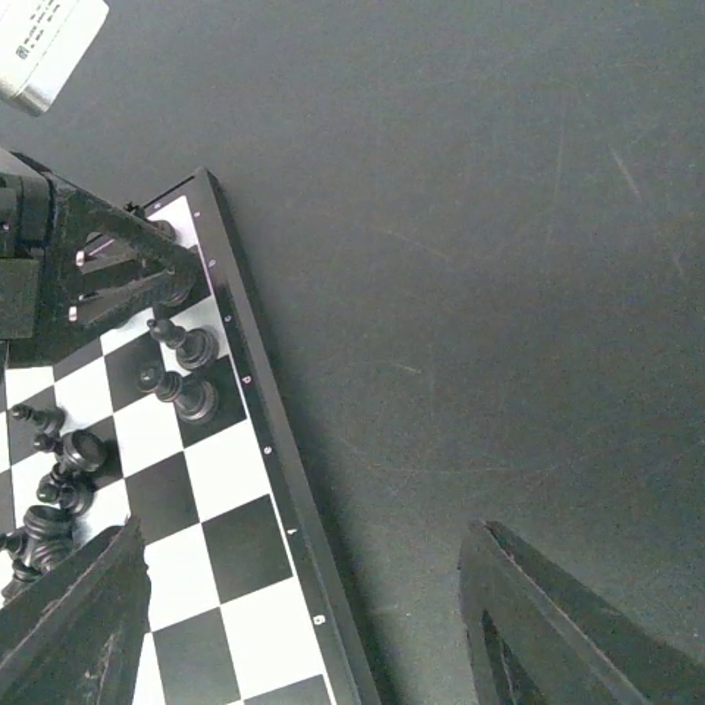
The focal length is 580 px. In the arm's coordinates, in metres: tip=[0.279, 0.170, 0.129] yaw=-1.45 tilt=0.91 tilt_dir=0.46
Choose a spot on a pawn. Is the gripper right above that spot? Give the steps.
Pawn: at (196, 345)
Spot straight below the gripper: (437, 572)
Offset right in the picture ≈ -0.087 m
Offset up in the picture ≈ 0.089 m
Picture right, in the arm's axes = (cos(yaw), sin(yaw)) = (cos(-1.45), sin(-1.45)) = (0.121, -0.993)
Picture up, in the arm's axes = (-sin(yaw), cos(yaw)) = (0.993, 0.121)
Move = offset right * picture right + offset up * picture up = -0.087 * (0.121, -0.993) + 0.089 * (0.993, 0.121) = (0.078, 0.097) m
Goal = tip + move = (0.279, 0.170) + (0.078, 0.097) = (0.357, 0.267) m
Distance to move = sqrt(0.078^2 + 0.097^2) = 0.124 m
Lined up (within 0.02 m)? 0.124 >= 0.02, so no
